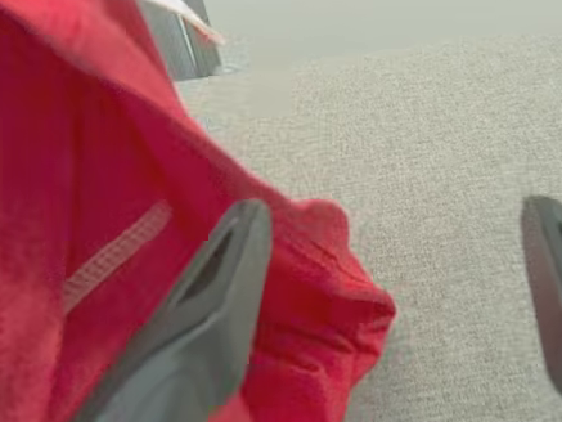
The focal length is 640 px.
Is the spot at (x=142, y=358) farther from the camera than the spot at (x=389, y=117), or is it the other way around? -> The spot at (x=389, y=117) is further.
Which one is more in the foreground, the spot at (x=354, y=175) or the spot at (x=374, y=318)? -> The spot at (x=374, y=318), by the look of it.
How far away from the viewer does the spot at (x=432, y=131) sit? -> That's 32.7 cm.
Tell me how far into the scene the spot at (x=421, y=194) sits, measured from the camera. -> About 28.5 cm from the camera.
What distance is the spot at (x=190, y=399) from the camera at? -> Close to 8.3 cm.
